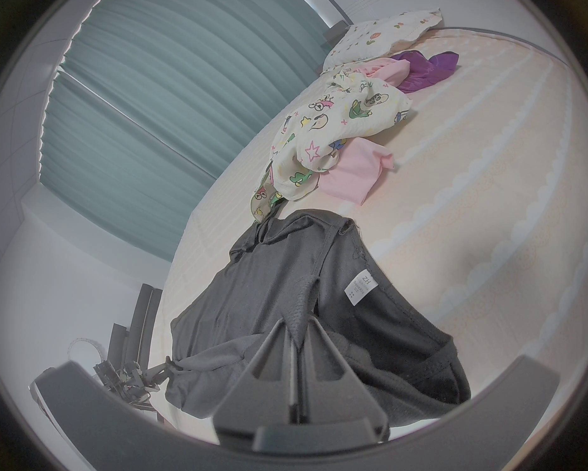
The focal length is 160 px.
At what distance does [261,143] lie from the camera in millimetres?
730

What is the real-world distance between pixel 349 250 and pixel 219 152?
62.65 inches

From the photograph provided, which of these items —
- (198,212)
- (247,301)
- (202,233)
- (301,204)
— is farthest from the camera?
(198,212)

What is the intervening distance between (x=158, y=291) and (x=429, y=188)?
264.9 cm

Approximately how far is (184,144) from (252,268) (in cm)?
157.5

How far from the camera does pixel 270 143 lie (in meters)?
0.603

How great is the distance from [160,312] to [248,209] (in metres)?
0.835

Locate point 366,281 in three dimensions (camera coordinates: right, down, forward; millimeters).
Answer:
(68, 43, 143)

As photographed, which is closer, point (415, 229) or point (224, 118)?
point (415, 229)

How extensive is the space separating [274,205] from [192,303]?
1.143 feet

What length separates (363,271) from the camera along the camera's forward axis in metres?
0.149

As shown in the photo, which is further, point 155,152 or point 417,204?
point 155,152

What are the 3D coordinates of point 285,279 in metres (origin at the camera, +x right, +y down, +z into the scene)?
(-0.011, 0.057, 0.210)

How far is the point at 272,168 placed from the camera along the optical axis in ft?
0.791

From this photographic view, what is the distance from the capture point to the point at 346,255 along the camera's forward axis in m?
0.171

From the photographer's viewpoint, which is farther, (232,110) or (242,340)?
(232,110)

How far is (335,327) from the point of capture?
5.53 inches

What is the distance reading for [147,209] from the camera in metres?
1.522

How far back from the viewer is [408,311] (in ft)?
0.357

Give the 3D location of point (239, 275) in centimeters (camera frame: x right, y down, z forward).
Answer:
(-9.8, 7.3, 28.2)

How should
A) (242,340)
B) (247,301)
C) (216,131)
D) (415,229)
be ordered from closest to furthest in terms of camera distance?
(415,229) → (242,340) → (247,301) → (216,131)

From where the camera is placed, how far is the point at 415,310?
10.6cm

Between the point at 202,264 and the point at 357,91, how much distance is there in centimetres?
58.8
